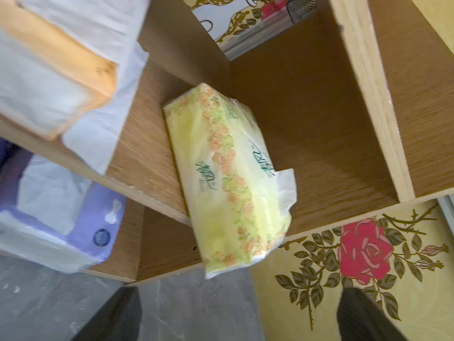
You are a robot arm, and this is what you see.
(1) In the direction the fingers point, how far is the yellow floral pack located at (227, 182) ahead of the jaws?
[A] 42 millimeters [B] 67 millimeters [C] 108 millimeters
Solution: [C]
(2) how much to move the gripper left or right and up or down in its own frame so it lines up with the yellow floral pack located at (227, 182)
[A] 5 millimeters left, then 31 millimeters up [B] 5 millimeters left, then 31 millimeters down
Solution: [B]
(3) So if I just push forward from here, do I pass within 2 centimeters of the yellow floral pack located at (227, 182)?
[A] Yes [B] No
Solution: [B]
